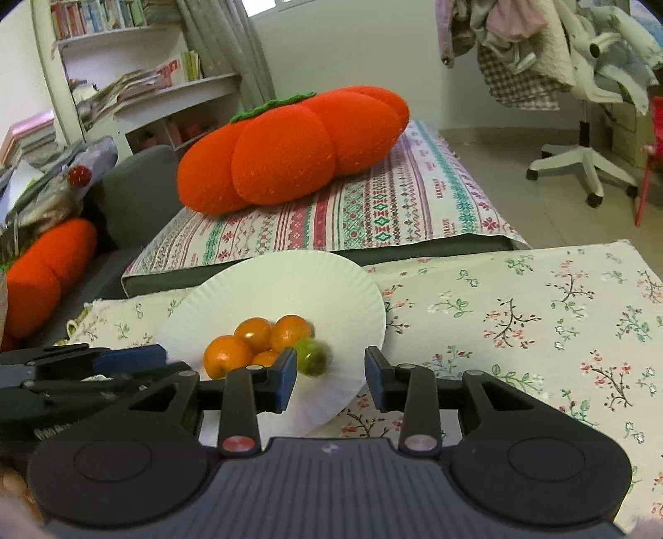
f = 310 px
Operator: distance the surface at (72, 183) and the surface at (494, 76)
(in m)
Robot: Looks like 1.294 meters.
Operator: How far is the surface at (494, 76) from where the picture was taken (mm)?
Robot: Depth: 821 millimeters.
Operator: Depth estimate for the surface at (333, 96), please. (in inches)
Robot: I'd say 13.3 inches.
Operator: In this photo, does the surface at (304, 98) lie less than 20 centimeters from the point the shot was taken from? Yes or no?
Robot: No.
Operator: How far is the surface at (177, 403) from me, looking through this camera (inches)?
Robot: About 2.7 inches from the camera.
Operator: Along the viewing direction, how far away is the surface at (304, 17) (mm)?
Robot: It's 1305 millimeters away.
